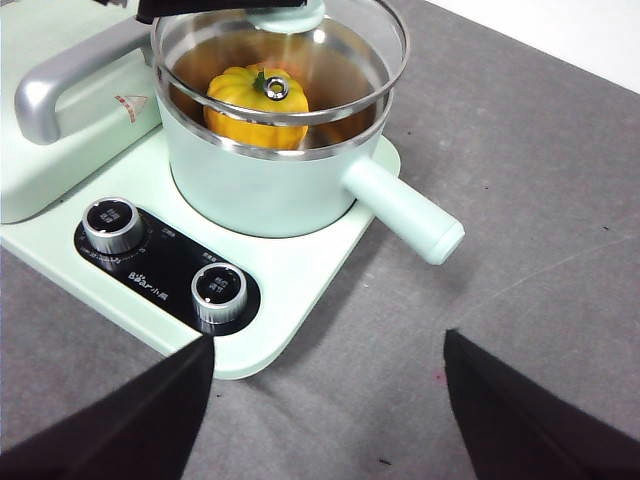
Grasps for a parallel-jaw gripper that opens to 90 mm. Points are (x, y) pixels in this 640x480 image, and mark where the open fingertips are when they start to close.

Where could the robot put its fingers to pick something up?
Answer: [[175, 302], [263, 296]]

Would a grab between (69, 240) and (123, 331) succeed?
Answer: No

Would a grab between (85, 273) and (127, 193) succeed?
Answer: No

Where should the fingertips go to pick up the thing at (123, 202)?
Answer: [[91, 194], [141, 274]]

